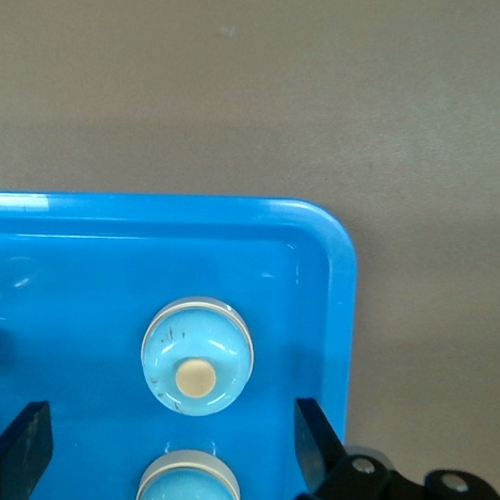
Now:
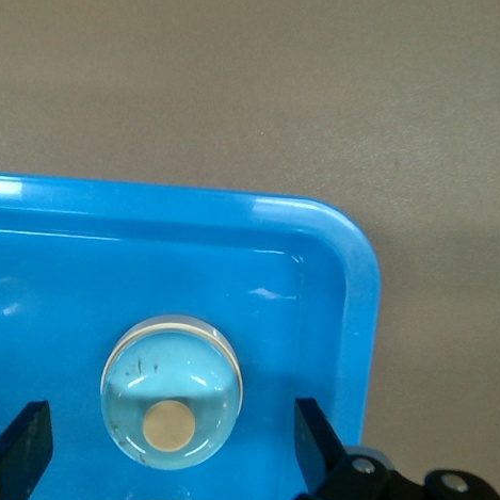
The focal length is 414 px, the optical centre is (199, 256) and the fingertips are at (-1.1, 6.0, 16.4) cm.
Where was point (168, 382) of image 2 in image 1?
[193, 346]
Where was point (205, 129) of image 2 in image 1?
[213, 147]
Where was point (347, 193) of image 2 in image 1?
[331, 192]
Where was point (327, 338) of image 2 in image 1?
[317, 309]
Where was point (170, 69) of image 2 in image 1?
[183, 101]
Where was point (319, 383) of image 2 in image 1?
[312, 349]
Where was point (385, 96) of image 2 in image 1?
[358, 111]
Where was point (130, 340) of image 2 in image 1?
[163, 316]
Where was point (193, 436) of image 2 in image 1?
[214, 386]
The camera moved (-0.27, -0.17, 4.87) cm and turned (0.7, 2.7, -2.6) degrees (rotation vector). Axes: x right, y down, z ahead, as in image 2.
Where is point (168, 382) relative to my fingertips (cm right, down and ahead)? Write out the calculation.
Match in image 1: (193, 346)
Lens distortion: small
Corrected for the turn = (193, 346) rotated by (-0.7, -2.7, 2.6) degrees = (169, 351)
Parallax in y = 351 - 382 = -31 px
Pixels from centre = 351 - 256 = 95 px
Depth = (focal length × move down - pixels from centre × move ahead) / parallax = (414 × (-0.17) - 95 × 4.87) / (-31) = (-70.38 - 462.65) / (-31) = -533.03 / (-31) = 17.2 cm
Right of the camera = (x - centre x) × depth / focal length = (168 - 199) × 17.2 / 414 = -1.3 cm
Down from the camera = (y - centre y) × depth / focal length = (382 - 256) × 17.2 / 414 = 5.2 cm
Offset = (right, down, depth) - fingertips = (-1.3, 5.2, 17.2) - (-1.1, 6.0, 16.4) = (-0.2, -0.8, 0.8) cm
Between the fingers? maybe
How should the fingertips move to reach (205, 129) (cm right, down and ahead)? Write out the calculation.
Match in image 1: (213, 147)
Lens distortion: small
Corrected for the turn = (213, 147) rotated by (-0.7, -2.7, 2.6) degrees = (198, 153)
Parallax in y = 153 - 129 = 24 px
Pixels from centre = 153 - 256 = -103 px
Depth = (focal length × move down - pixels from centre × move ahead) / parallax = (414 × (-0.17) - (-103) × 4.87) / 24 = (-70.38 - (-501.61)) / 24 = 431.23 / 24 = 18.0 cm
Right of the camera = (x - centre x) × depth / focal length = (205 - 199) × 18.0 / 414 = 0.3 cm
Down from the camera = (y - centre y) × depth / focal length = (129 - 256) × 18.0 / 414 = -5.5 cm
Offset = (right, down, depth) - fingertips = (0.3, -5.5, 18.0) - (-1.1, 6.0, 16.4) = (1.4, -11.5, 1.6) cm
Between the fingers? no
